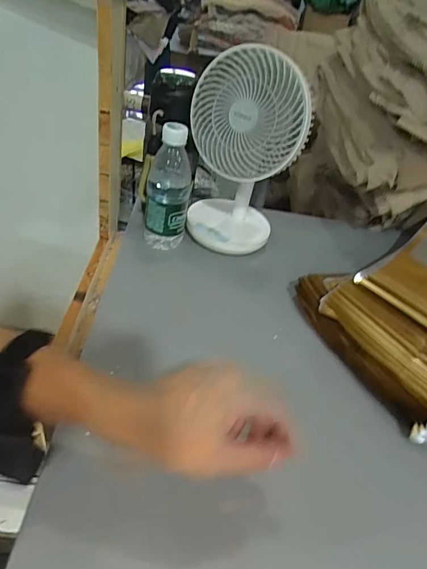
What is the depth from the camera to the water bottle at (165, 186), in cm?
58.5
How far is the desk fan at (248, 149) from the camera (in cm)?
59.1
